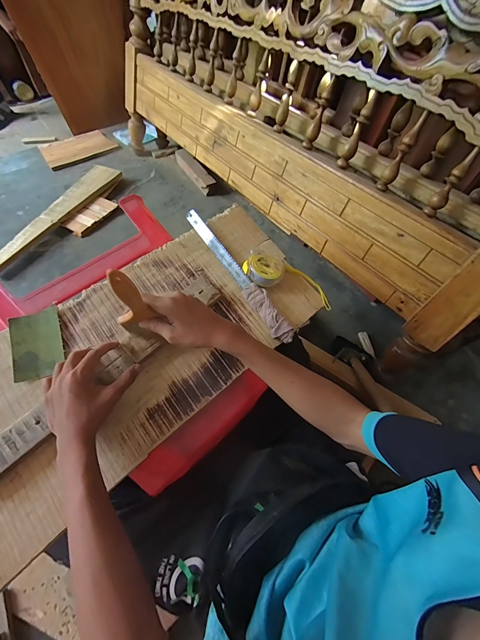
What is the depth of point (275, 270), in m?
0.496
